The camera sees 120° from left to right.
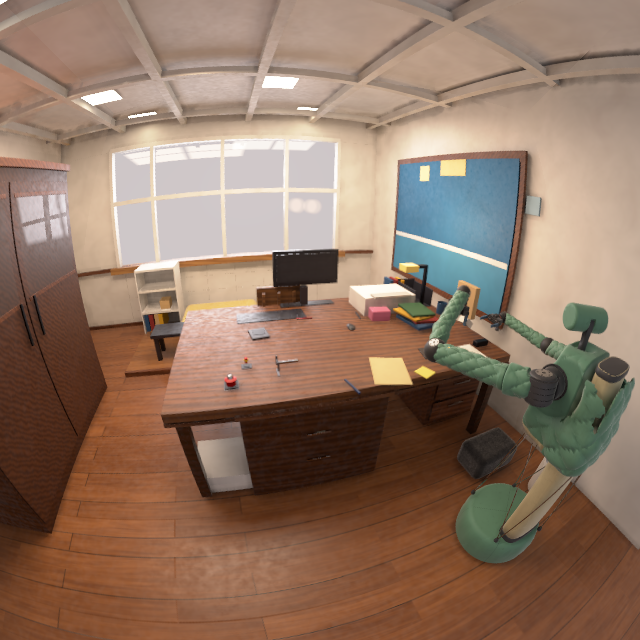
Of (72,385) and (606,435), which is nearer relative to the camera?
(606,435)

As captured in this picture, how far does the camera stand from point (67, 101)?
59.85 inches

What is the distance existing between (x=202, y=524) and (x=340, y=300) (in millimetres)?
2237

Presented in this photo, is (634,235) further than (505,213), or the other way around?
(505,213)

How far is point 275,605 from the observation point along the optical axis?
1057mm

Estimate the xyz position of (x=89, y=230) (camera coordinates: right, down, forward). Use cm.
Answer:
(-332.6, -129.1, 339.7)

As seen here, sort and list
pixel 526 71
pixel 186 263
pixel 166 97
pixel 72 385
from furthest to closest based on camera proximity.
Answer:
1. pixel 186 263
2. pixel 166 97
3. pixel 72 385
4. pixel 526 71

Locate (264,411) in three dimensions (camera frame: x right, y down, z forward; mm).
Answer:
(-283, 466, 1491)

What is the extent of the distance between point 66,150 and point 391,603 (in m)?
5.84

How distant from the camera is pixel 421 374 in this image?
1.73m

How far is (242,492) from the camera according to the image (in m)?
1.76

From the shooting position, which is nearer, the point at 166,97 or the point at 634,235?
the point at 634,235

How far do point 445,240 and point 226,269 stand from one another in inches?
117.72

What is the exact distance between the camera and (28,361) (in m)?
1.35

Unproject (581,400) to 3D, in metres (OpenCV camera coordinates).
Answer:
(0.991, 0.305, 0.829)

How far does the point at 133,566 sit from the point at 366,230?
4879 millimetres

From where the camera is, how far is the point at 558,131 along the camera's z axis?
1.45m

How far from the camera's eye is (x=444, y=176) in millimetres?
2779

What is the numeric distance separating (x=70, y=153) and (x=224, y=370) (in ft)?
13.65

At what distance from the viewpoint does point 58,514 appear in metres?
1.24

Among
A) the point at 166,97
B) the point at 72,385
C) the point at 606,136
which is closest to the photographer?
the point at 606,136

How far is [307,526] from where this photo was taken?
5.077 ft

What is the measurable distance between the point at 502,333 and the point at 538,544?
70.32 inches
